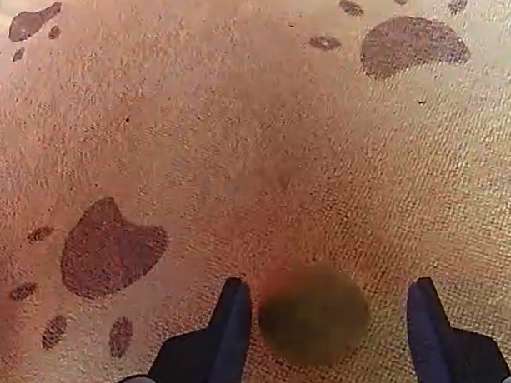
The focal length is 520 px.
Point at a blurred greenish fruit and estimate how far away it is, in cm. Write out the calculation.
Pixel: (314, 317)
Opposite edges: (277, 356), (353, 280)
Size in pixels = sqrt((353 - 277)^2 + (356 - 280)^2) = 107 px
Real size: about 3.1 cm
Depth = focal length * real size / size in pixels = 520 * 3.1 / 107 = 15.1 cm
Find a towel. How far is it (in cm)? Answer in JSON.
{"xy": [498, 161], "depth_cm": 16.6}
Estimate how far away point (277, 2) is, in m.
0.24
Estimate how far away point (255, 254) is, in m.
0.16
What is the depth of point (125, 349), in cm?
14.2
